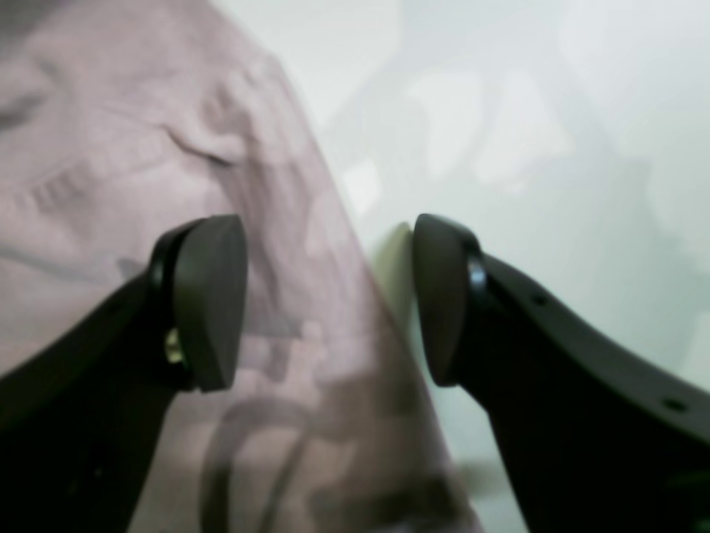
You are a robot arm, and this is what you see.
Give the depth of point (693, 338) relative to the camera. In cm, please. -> The camera sees point (693, 338) at a depth of 14.0 centimeters.
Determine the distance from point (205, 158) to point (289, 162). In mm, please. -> In the real scene, point (205, 158) and point (289, 162) are separated by 27 millimeters, point to point.
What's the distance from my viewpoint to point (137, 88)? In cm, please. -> Along the camera's viewing axis, point (137, 88) is 12.0 centimeters out.
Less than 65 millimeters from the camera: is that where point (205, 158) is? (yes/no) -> No
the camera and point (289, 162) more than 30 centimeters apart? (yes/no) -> No
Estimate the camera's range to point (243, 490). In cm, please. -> Point (243, 490) appears at a camera distance of 13.9 centimeters.
